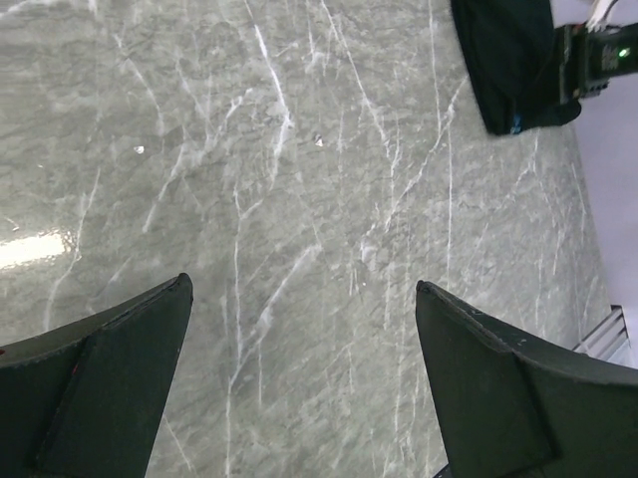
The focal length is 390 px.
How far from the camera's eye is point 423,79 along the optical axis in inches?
19.99

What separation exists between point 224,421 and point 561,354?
316 mm

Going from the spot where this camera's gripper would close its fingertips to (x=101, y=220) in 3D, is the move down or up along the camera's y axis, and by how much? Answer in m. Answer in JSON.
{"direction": "up", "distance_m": 0.034}

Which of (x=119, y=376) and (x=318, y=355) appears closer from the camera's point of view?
(x=119, y=376)

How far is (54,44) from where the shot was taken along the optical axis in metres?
0.286

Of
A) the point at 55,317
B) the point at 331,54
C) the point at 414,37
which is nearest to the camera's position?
the point at 55,317

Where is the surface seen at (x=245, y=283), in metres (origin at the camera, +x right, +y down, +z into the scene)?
(-0.065, 0.038, 0.355)

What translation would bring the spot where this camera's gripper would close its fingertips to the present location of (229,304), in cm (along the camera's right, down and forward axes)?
(-7.2, 3.8, 19.6)

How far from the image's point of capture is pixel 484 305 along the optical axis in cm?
54.5

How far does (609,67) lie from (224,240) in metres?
0.533

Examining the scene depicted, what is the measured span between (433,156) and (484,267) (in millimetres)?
176

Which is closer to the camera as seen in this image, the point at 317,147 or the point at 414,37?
the point at 317,147

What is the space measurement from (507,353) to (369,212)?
365 millimetres

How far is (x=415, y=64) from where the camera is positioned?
1.645 ft

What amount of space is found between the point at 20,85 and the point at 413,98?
1.332 ft

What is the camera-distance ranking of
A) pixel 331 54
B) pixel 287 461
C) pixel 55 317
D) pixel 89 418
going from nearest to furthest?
pixel 89 418
pixel 55 317
pixel 287 461
pixel 331 54

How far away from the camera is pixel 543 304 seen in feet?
2.073

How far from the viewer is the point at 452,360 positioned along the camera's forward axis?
0.364 ft

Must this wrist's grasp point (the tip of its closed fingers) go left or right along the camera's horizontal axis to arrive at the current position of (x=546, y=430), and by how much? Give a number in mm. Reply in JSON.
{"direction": "right", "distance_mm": 44}

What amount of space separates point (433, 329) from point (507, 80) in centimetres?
58.0

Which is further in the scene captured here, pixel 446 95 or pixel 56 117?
pixel 446 95

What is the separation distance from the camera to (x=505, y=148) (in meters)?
0.604

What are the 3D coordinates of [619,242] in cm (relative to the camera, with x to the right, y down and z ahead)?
(58.9, 0.2, 75.2)

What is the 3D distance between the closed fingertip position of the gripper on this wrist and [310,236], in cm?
24.8

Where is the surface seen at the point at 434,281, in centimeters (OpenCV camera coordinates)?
(14.7, 5.0, 49.1)

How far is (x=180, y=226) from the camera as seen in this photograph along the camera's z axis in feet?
1.074

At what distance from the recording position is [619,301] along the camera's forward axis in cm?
79.1
